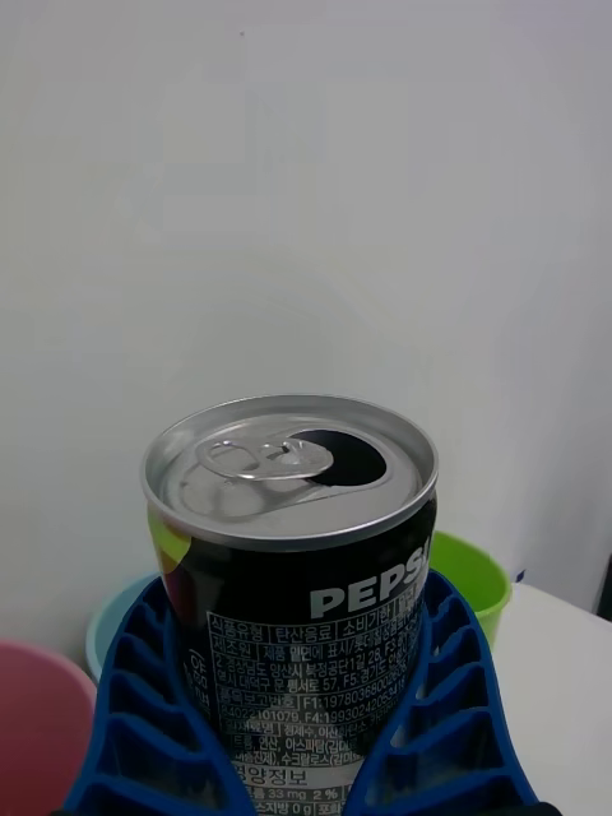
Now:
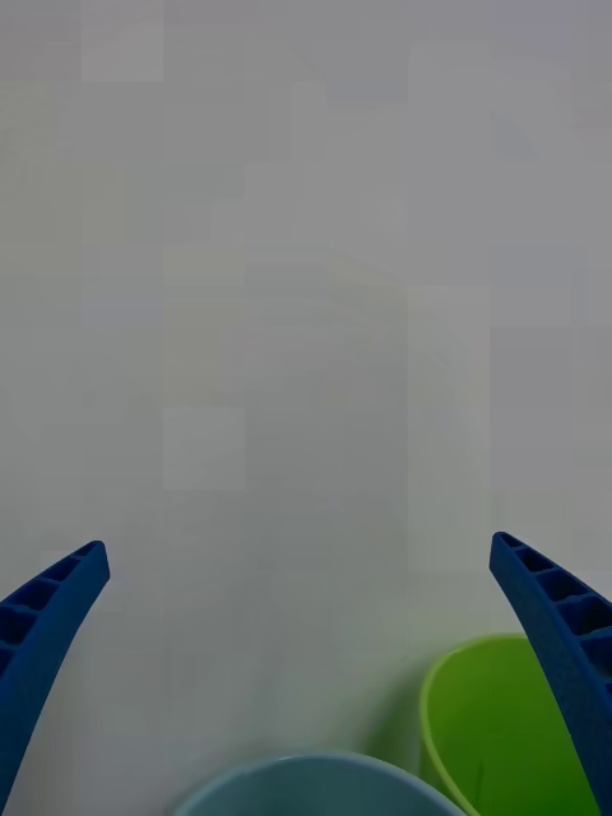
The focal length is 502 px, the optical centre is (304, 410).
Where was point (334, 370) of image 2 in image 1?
[262, 304]
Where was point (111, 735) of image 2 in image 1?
[103, 517]
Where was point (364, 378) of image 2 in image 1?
[281, 313]
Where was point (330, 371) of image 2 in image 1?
[260, 305]
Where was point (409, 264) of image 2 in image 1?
[315, 246]
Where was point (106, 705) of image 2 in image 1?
[103, 494]
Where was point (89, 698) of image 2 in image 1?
[94, 485]
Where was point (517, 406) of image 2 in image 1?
[388, 358]
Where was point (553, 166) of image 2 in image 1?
[416, 198]
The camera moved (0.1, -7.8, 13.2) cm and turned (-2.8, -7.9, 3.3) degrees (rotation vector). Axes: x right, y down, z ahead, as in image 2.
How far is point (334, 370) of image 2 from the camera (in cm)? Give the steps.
Match in image 1: (262, 304)
Lens distortion: small
Corrected for the turn = (262, 304) rotated by (2.8, 7.9, -3.3) degrees = (324, 279)
Disparity in y = 279 − 370 = -91 px
Pixels from centre = 279 − 410 = -131 px
Depth = (focal length × move down − pixels from centre × move ahead) / disparity = (502 × (-7.8) − (-131) × 13.2) / (-91) = (-3915.6 − (-1729.2)) / (-91) = -2186.4 / (-91) = 24.0 cm
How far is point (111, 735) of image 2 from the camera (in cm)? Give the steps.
Match in image 1: (103, 517)
Lens distortion: small
Corrected for the turn = (103, 517) rotated by (2.8, 7.9, -3.3) degrees = (186, 496)
Disparity in y = 496 − 735 = -239 px
Pixels from centre = 496 − 410 = 86 px
Depth = (focal length × move down − pixels from centre × move ahead) / disparity = (502 × (-7.8) − 86 × 13.2) / (-239) = (-3915.6 − 1135.2) / (-239) = -5050.8 / (-239) = 21.1 cm
